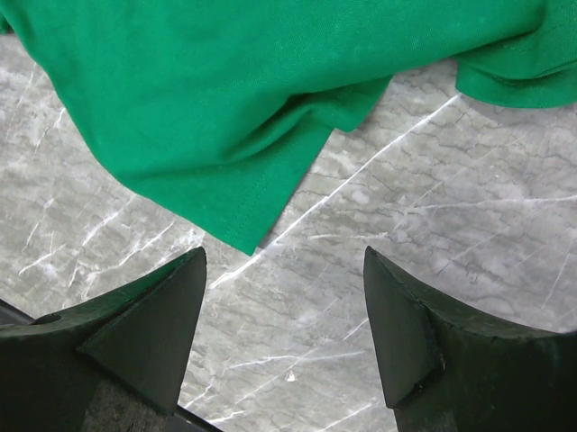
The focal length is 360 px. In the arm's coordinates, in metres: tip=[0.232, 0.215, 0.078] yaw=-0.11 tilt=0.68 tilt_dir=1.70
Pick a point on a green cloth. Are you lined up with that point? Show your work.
Green cloth: pixel (207, 103)
Where the gripper would land if lowered straight down: (309, 221)
Offset right in the image ≈ -0.043 m
Offset up in the image ≈ 0.066 m
Image right, in the arm's axes = (cos(yaw), sin(yaw)) = (cos(-0.11), sin(-0.11)) = (0.994, -0.110)
Image up, in the arm's axes = (-sin(yaw), cos(yaw)) = (0.110, 0.994)
Move = offset right * image right + offset up * image up = -0.043 * (0.994, -0.110) + 0.066 * (0.110, 0.994) = (-0.035, 0.070) m
New position = tip + move = (0.232, 0.215) + (-0.035, 0.070) = (0.197, 0.285) m
Distance to move = sqrt((-0.035)^2 + 0.070^2) = 0.078 m
Lined up (within 0.02 m)? 0.078 >= 0.02, so no
